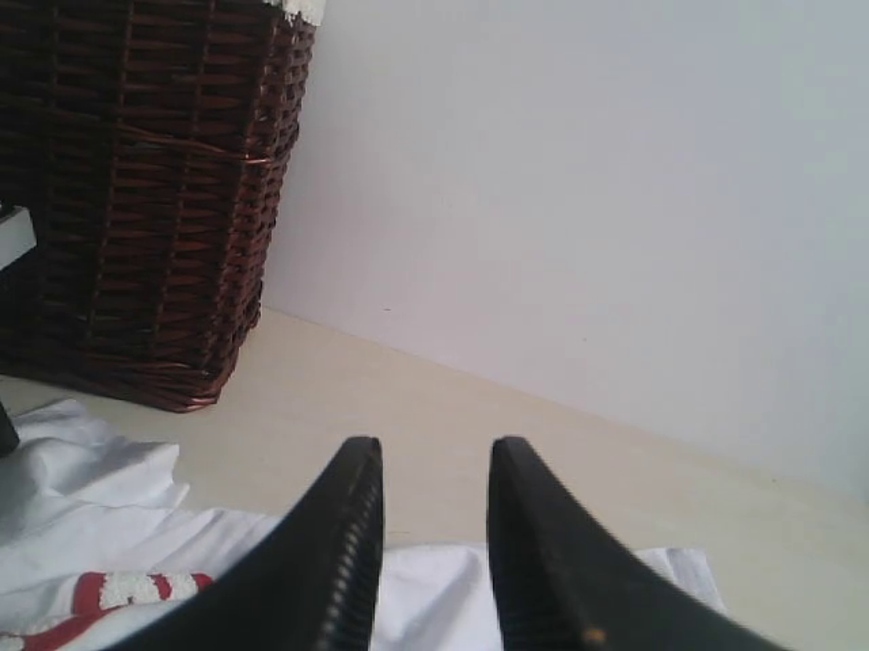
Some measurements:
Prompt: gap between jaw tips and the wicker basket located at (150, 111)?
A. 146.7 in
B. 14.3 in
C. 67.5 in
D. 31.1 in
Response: B

